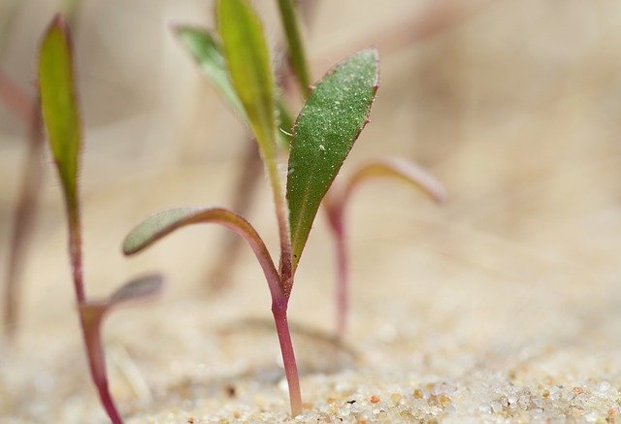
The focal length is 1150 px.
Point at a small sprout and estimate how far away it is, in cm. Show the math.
Location: (343, 200)
Edges: (337, 332), (401, 159)
Size in the image = sqrt((401 - 337)^2 + (332 - 159)^2) = 184 px
Actual size: about 1.4 cm
Distance from the camera = focal length * actual size / size in the image = 1150 * 1.4 / 184 = 8.8 cm
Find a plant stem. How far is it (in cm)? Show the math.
Location: (86, 326)
Edges: (67, 204), (114, 423)
Size in the image = sqrt((114 - 67)^2 + (423 - 204)^2) = 224 px
Actual size: about 1.5 cm
Distance from the camera = focal length * actual size / size in the image = 1150 * 1.5 / 224 = 7.7 cm
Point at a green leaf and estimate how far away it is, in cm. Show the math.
Location: (327, 138)
Edges: (294, 268), (362, 50)
Size in the image = sqrt((362 - 294)^2 + (268 - 50)^2) = 228 px
Actual size: about 1.4 cm
Distance from the camera = focal length * actual size / size in the image = 1150 * 1.4 / 228 = 7.1 cm
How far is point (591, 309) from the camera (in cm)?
10.3
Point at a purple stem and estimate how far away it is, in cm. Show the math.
Location: (341, 256)
Edges: (333, 188), (343, 336)
Size in the image = sqrt((343 - 333)^2 + (336 - 188)^2) = 148 px
Actual size: about 1.2 cm
Distance from the camera = focal length * actual size / size in the image = 1150 * 1.2 / 148 = 9.3 cm
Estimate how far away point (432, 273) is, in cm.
12.1
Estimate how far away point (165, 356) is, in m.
0.098
